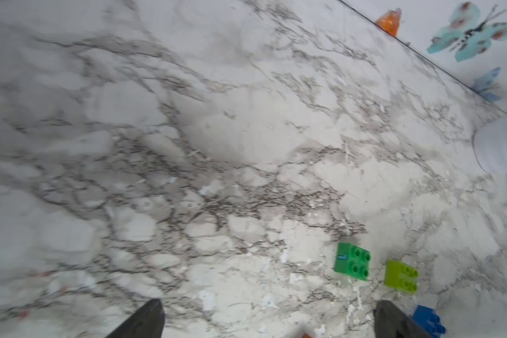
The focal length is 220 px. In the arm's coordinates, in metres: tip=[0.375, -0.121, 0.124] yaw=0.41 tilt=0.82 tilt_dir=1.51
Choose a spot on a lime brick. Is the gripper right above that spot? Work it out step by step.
Lime brick: at (401, 276)
Spot straight below the gripper: (211, 274)
Offset right in the image ~ 0.227 m
Offset up in the image ~ -0.012 m
Image right, in the arm's axes = (cos(yaw), sin(yaw)) = (cos(0.41), sin(0.41)) = (0.917, 0.399)
Image up, in the arm's axes = (-sin(yaw), cos(yaw)) = (-0.399, 0.917)
Move = offset right * image right + offset up * image up = 0.227 * (0.917, 0.399) + (-0.012) * (-0.399, 0.917) = (0.213, 0.080) m
Target = tip + move = (0.375, -0.121) + (0.213, 0.080) = (0.588, -0.041) m
Distance to move = sqrt(0.213**2 + 0.080**2) = 0.228 m
Lined up (within 0.02 m)? 0.228 >= 0.02, so no
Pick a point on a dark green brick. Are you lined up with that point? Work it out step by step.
Dark green brick: at (352, 261)
Spot straight below the gripper: (211, 274)
Offset right in the image ~ 0.151 m
Offset up in the image ~ 0.007 m
Image right, in the arm's axes = (cos(yaw), sin(yaw)) = (cos(0.41), sin(0.41)) = (0.917, 0.399)
Image up, in the arm's axes = (-sin(yaw), cos(yaw)) = (-0.399, 0.917)
Move = offset right * image right + offset up * image up = 0.151 * (0.917, 0.399) + 0.007 * (-0.399, 0.917) = (0.136, 0.067) m
Target = tip + move = (0.375, -0.121) + (0.136, 0.067) = (0.511, -0.054) m
Distance to move = sqrt(0.136**2 + 0.067**2) = 0.152 m
Lined up (within 0.02 m)? 0.152 >= 0.02, so no
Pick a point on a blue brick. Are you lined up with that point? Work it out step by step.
Blue brick: at (430, 323)
Spot straight below the gripper: (211, 274)
Offset right in the image ~ 0.274 m
Offset up in the image ~ -0.067 m
Image right, in the arm's axes = (cos(yaw), sin(yaw)) = (cos(0.41), sin(0.41)) = (0.917, 0.399)
Image up, in the arm's axes = (-sin(yaw), cos(yaw)) = (-0.399, 0.917)
Move = offset right * image right + offset up * image up = 0.274 * (0.917, 0.399) + (-0.067) * (-0.399, 0.917) = (0.278, 0.048) m
Target = tip + move = (0.375, -0.121) + (0.278, 0.048) = (0.653, -0.073) m
Distance to move = sqrt(0.278**2 + 0.048**2) = 0.282 m
Lined up (within 0.02 m)? 0.282 >= 0.02, so no
